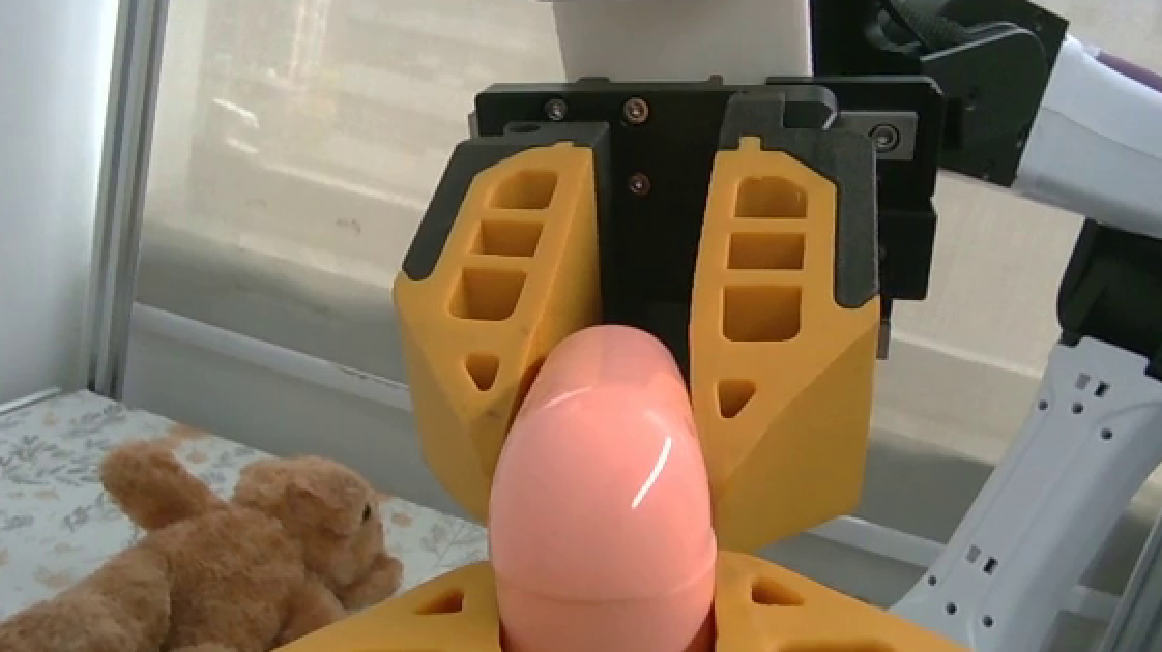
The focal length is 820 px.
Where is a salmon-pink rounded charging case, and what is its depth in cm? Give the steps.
Location: (603, 539)
Edges: (491, 560), (715, 560)
Size in the image = 715 − 491 = 224 px
Actual size ≈ 2.0 cm
Depth = focal length × actual size / size in the image = 820 × 2.0 / 224 = 7.3 cm
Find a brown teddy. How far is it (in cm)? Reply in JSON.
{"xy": [224, 580], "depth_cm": 47.6}
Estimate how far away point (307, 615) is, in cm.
51.0
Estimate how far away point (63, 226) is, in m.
0.803
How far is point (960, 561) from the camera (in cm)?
41.7
